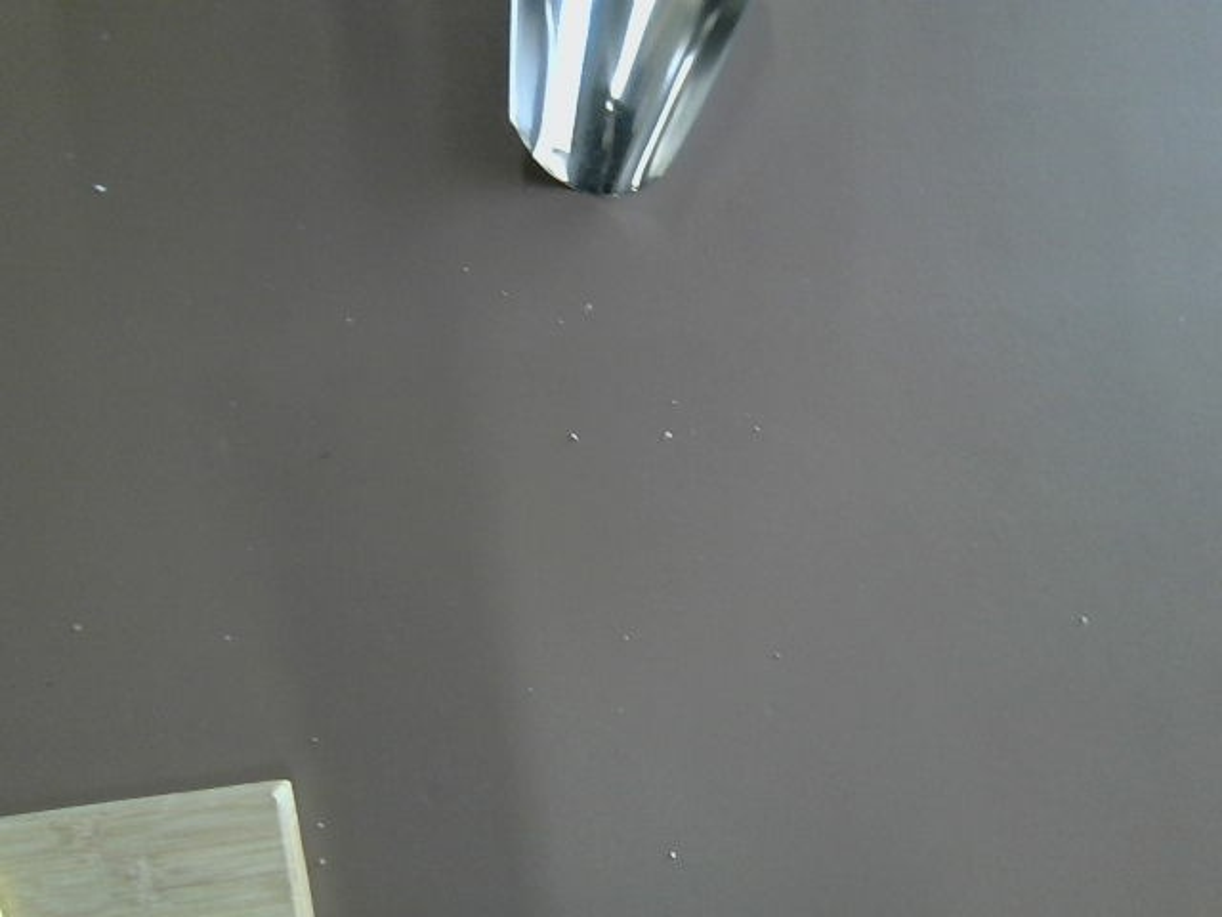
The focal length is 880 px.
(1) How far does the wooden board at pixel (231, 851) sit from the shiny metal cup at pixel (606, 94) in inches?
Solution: 14
